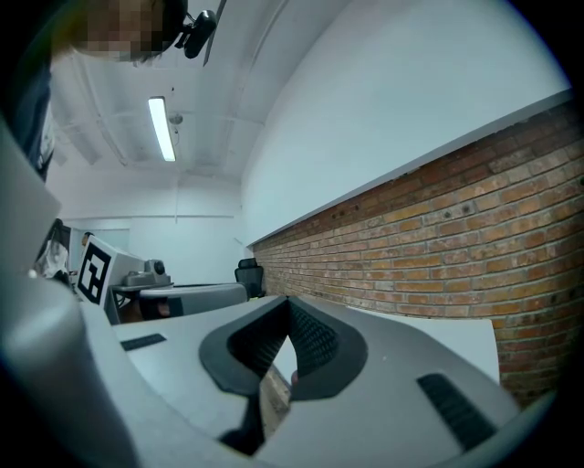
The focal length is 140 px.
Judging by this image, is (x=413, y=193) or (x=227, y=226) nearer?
(x=413, y=193)

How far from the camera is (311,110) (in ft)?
2.865

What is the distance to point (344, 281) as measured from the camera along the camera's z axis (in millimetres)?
872

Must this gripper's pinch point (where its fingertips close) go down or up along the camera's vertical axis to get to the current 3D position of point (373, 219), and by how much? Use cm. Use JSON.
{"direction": "up", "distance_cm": 12.0}

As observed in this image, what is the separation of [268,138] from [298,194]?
3.844ft

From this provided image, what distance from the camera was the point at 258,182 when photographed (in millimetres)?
1990

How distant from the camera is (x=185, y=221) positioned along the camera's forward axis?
8.045 ft

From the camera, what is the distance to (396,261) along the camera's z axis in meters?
0.585

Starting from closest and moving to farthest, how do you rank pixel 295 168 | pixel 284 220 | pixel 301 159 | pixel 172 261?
pixel 301 159
pixel 295 168
pixel 284 220
pixel 172 261

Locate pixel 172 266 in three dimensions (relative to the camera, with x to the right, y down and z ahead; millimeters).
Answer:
(-2341, 670, 2143)

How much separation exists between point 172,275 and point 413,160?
345.4 centimetres

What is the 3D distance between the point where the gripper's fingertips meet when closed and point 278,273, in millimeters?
1743

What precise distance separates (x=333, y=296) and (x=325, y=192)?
744 millimetres

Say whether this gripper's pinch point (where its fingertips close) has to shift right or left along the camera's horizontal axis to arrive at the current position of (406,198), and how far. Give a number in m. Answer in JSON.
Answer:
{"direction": "right", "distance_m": 0.548}

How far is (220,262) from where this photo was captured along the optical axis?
103.15 inches

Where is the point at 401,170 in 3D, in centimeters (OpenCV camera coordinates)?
(46.9, -26.3, 47.1)

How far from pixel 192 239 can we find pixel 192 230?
0.192 m

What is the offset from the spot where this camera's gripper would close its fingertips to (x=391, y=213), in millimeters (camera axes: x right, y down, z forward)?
(510, -147, 500)

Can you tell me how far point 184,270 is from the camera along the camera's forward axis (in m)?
2.252

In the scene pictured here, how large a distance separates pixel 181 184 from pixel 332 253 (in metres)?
3.433

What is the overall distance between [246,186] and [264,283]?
1.911m

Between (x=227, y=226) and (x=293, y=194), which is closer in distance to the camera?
(x=293, y=194)

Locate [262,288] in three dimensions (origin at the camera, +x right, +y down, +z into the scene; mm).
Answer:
(-498, 935, 2167)

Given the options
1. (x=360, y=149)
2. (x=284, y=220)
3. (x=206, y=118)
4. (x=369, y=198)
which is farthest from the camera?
(x=206, y=118)

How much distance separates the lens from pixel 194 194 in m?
2.647

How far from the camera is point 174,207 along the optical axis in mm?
2385

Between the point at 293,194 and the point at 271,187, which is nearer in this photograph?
the point at 293,194
